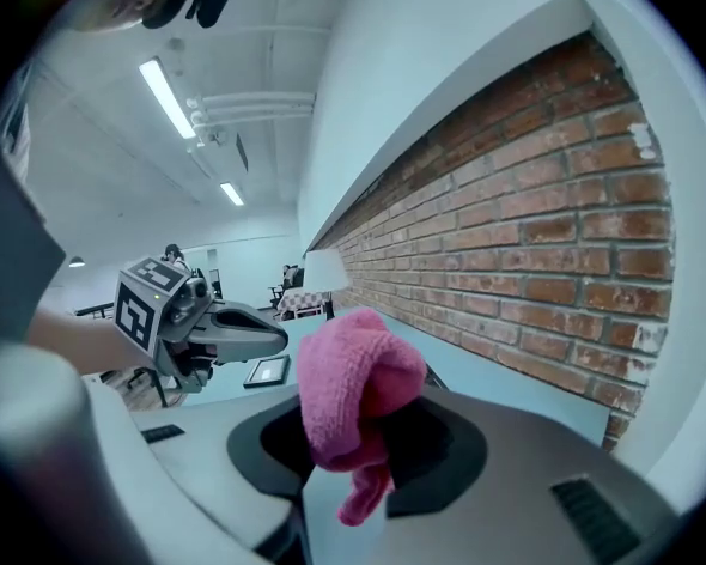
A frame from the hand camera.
Q1. Estimate how far from the lens the spot at [469, 212] is. In mm, please.
A1. Estimated at 400 millimetres.

Q2. How far back from the lens is the spot at [452, 132]? In mm, please.
A2. It's 372 millimetres away.

Q3. Camera-to-spot at [226, 279] range? In mm, please.
A3. Looks like 4624 millimetres.

Q4. Along the viewing direction, how far away is the spot at [411, 128]? In mm, please.
A4. Close to 401 millimetres.

Q5. The spot at [359, 245] — depth? In mm, please.
A5. Roughly 1164 millimetres.

Q6. The spot at [247, 194] — depth? In mm, please.
A6. 4006 millimetres or so.

